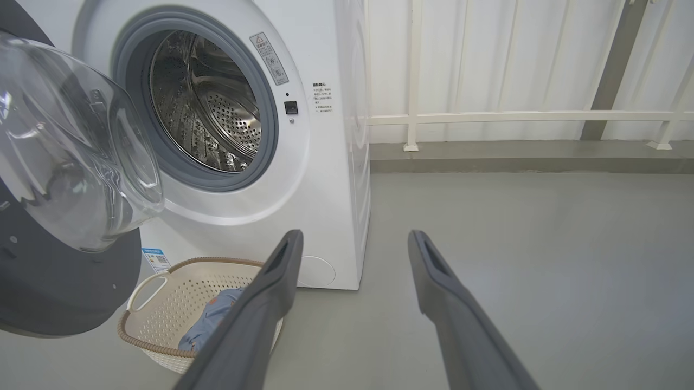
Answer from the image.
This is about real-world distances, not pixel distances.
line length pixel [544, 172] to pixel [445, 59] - 64 cm
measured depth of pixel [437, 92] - 117 cm
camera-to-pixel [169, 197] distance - 60 cm
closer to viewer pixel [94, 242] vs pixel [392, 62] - pixel [94, 242]
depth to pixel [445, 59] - 111 cm
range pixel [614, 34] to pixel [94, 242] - 159 cm
